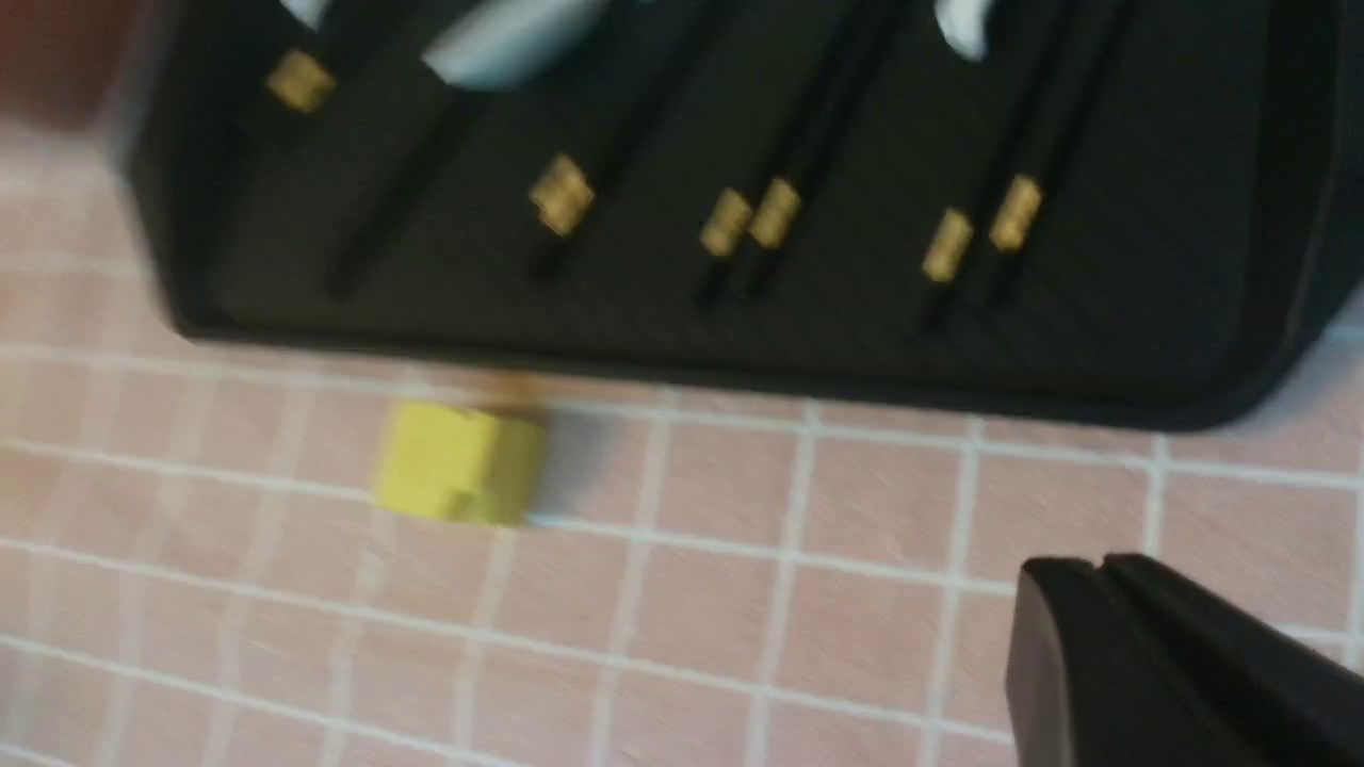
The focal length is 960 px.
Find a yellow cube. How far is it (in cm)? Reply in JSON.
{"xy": [458, 463], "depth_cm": 30.5}
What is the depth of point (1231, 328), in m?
0.265
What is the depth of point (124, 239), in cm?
42.3
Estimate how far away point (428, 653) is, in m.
0.335
